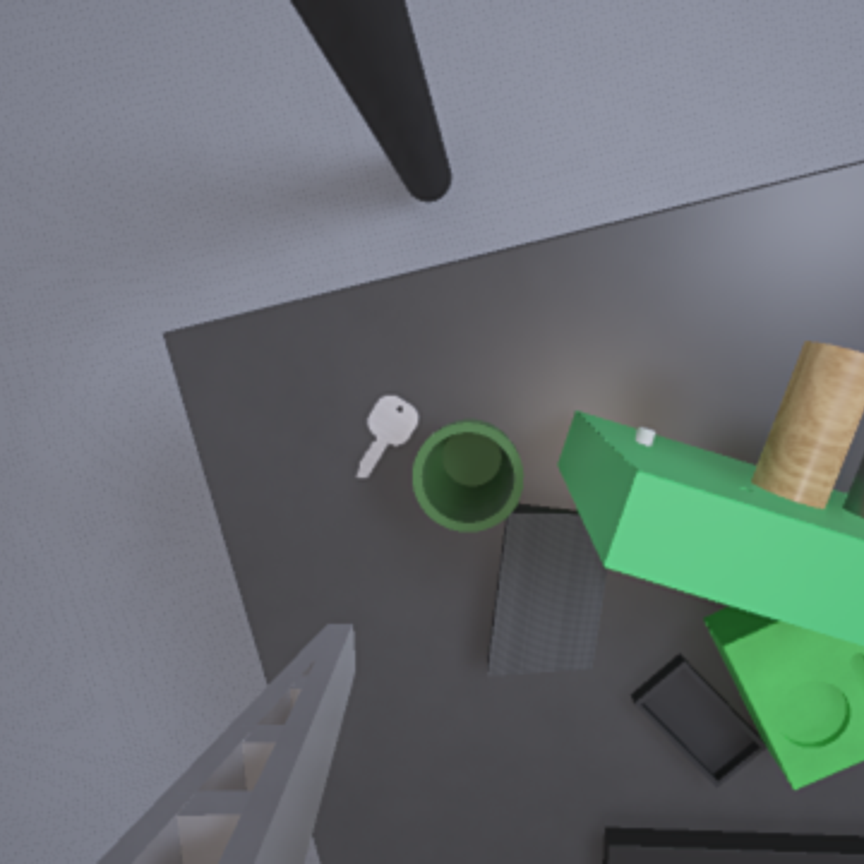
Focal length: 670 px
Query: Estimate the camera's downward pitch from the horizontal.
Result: approx. 80°
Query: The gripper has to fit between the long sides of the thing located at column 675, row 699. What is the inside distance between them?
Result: approx. 34 mm
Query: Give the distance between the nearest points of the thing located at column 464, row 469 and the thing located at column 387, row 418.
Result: approx. 16 mm
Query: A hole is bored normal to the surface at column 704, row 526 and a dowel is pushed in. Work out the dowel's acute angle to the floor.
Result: approx. 90°
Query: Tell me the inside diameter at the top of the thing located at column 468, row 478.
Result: approx. 46 mm
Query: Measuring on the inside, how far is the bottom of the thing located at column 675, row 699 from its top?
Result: approx. 8 mm
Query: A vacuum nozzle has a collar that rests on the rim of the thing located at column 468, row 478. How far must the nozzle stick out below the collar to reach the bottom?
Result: approx. 56 mm
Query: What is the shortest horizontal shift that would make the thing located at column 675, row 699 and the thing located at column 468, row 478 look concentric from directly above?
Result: approx. 215 mm
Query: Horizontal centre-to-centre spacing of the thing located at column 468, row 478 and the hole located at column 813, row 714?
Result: approx. 238 mm
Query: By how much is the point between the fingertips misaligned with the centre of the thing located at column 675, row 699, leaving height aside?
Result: approx. 211 mm
